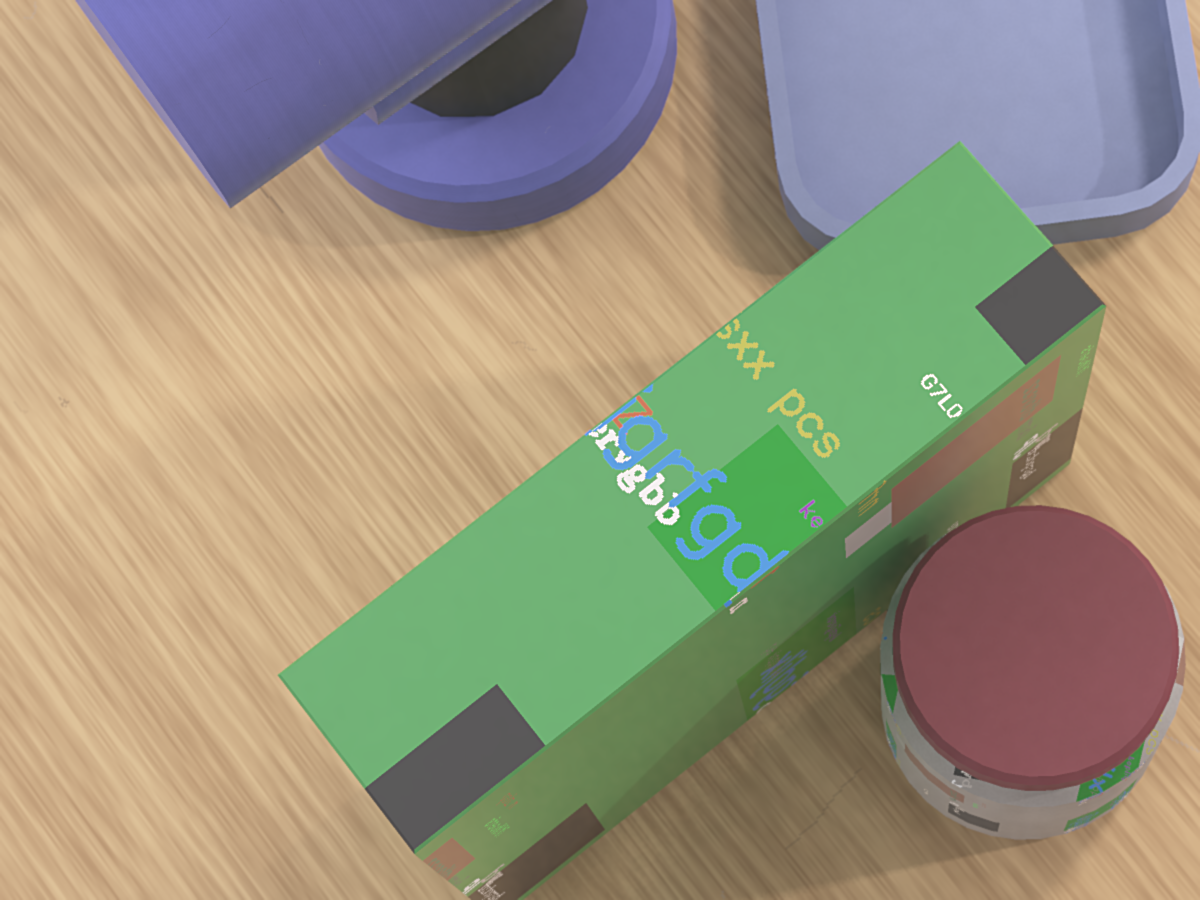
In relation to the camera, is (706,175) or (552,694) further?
(706,175)

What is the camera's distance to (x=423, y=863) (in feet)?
2.953

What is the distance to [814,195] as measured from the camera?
93.6cm

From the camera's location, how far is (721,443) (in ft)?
2.479

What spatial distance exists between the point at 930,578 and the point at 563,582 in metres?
0.113

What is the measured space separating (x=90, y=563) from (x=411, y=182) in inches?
5.93

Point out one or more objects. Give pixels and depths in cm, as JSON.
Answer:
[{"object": "jar", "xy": [1029, 671], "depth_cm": 80.2}]

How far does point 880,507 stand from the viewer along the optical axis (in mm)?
773

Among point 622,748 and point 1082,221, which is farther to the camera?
point 1082,221

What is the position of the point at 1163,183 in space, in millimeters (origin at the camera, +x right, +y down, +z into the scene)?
(166, -78, 908)

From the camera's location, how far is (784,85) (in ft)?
3.039

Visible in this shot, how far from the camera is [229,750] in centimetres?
91.4

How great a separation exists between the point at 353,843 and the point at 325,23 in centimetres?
26.9

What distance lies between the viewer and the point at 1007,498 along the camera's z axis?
88.7 centimetres

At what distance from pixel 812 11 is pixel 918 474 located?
229 mm

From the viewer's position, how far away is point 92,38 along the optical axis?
974mm

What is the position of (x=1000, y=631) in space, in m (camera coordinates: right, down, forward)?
(0.104, 0.047, 0.806)

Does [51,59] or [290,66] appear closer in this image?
[290,66]
